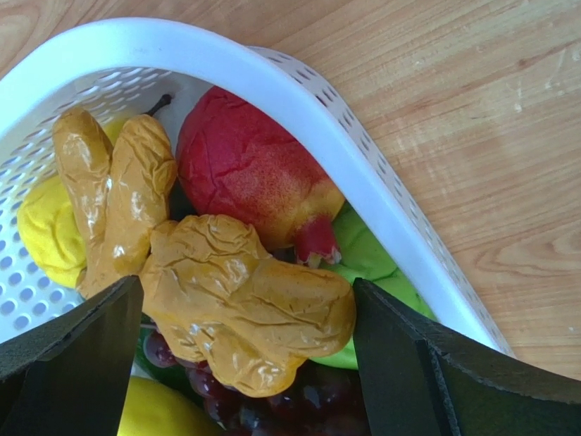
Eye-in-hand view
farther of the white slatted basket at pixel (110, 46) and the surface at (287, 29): The surface at (287, 29).
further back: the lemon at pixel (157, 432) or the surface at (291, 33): The lemon at pixel (157, 432).
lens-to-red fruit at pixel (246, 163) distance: 14.9 centimetres.
